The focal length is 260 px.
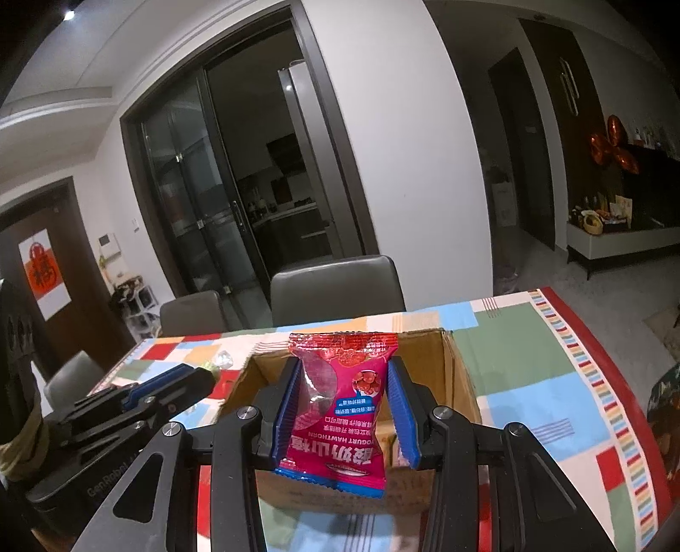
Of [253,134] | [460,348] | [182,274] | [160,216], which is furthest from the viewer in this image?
[253,134]

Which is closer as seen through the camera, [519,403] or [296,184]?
[519,403]

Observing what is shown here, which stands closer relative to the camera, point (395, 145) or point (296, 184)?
point (395, 145)

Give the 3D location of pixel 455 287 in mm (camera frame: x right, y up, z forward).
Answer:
(612, 27, 1348)

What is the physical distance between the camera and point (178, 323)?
0.828 meters

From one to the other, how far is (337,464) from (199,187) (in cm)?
179.6

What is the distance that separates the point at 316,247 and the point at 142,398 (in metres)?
3.430

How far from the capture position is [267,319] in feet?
6.063

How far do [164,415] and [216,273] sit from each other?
1822 mm

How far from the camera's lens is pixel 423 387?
94mm

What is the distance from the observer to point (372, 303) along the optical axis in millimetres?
646

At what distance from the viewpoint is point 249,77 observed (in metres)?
2.288

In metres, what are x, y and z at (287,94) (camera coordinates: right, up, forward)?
(-0.339, 1.183, 1.212)

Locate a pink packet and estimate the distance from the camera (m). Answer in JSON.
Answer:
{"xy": [340, 408], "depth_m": 0.109}

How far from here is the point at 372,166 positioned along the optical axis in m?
1.130

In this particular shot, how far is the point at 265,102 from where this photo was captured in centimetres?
270.6

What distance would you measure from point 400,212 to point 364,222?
189 mm

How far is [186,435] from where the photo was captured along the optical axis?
6.5 cm
